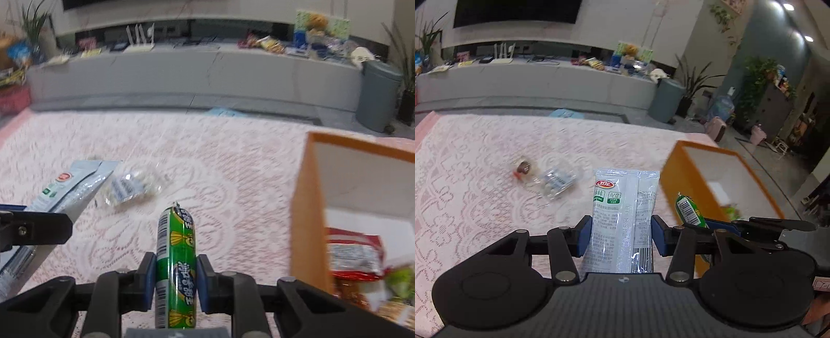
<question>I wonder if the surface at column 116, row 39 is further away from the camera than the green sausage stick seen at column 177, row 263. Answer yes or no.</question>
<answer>yes</answer>
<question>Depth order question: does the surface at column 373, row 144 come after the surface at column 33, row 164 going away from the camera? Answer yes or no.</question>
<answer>no</answer>
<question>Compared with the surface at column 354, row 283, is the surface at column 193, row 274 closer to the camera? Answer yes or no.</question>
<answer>yes</answer>
